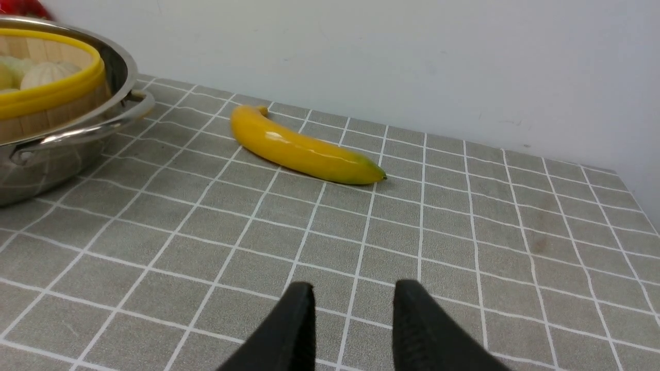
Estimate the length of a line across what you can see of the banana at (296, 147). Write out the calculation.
True size ≈ 16.7 cm
Edge pixels: (231, 116), (368, 183)
Apparent size = √((368 − 231)² + (183 − 116)²) = 153 px
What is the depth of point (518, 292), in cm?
37.5
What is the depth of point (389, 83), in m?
0.577
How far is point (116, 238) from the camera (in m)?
0.365
